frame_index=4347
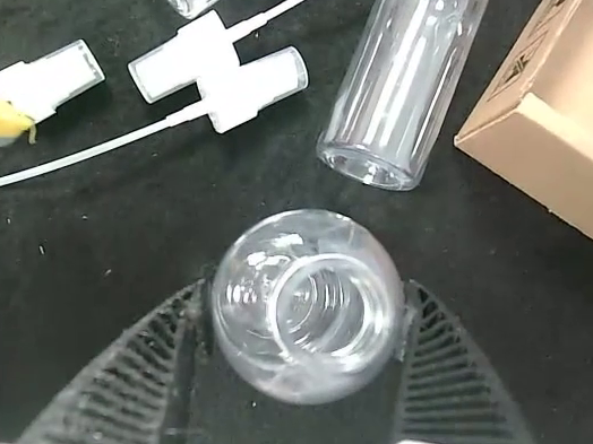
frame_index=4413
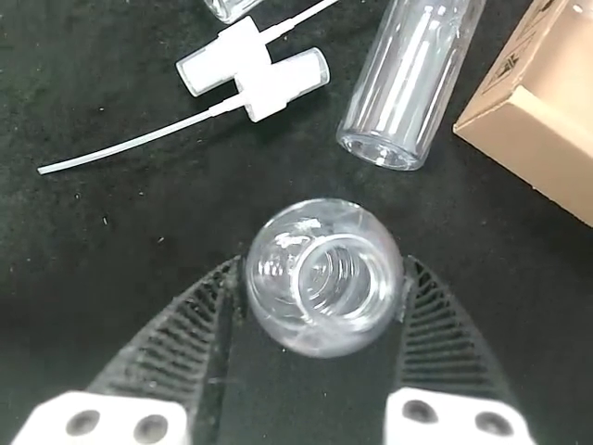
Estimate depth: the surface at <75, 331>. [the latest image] 203 mm.
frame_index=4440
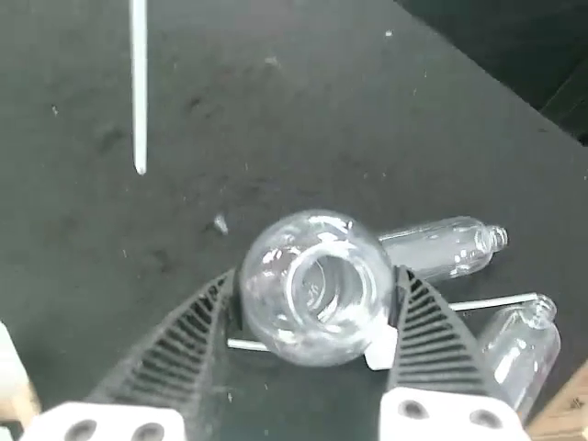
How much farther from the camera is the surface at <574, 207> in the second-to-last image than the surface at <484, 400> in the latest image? 126 mm.
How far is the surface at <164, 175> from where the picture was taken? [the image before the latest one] 207 mm.
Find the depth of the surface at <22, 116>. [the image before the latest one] 206 mm.
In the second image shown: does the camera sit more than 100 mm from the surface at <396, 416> No.
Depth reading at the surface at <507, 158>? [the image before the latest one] 201 mm.
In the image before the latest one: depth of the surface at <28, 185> 205 mm.
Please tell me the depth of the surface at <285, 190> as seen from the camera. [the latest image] 322 mm.
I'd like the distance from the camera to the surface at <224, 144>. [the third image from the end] 215 mm.
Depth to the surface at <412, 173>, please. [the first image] 203 mm.
